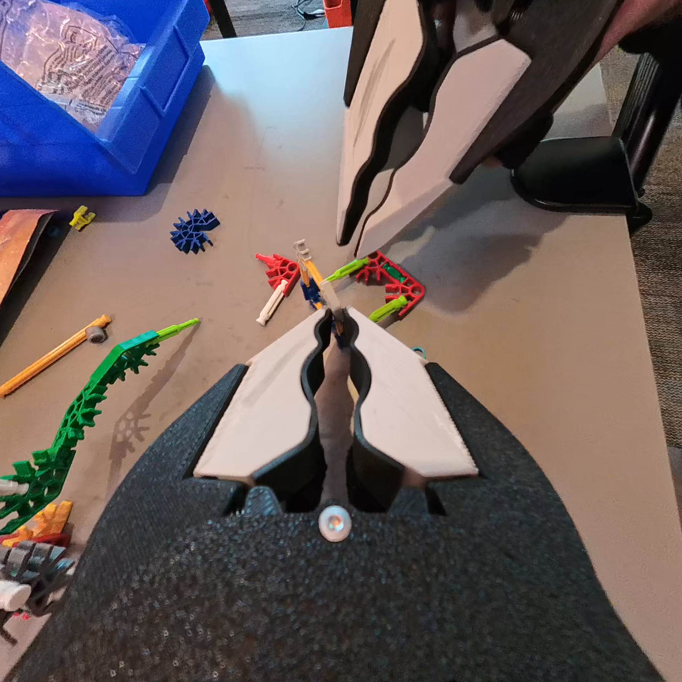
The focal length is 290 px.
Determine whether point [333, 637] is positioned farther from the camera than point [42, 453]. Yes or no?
no

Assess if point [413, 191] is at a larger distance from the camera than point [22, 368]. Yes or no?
no

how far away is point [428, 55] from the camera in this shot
11.6cm

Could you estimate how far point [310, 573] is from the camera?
4.5cm

